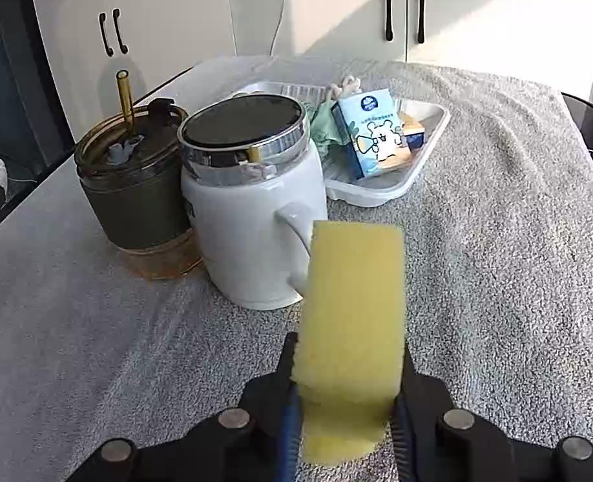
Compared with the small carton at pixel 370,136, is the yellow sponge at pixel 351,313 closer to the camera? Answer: Yes.
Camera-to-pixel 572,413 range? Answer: 6.8 in.
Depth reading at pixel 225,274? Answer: 9.8 in.
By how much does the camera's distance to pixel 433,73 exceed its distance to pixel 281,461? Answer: 19.5 in.
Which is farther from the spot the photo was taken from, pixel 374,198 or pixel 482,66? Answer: Pixel 482,66.
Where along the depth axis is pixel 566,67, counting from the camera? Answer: 22.2 in.
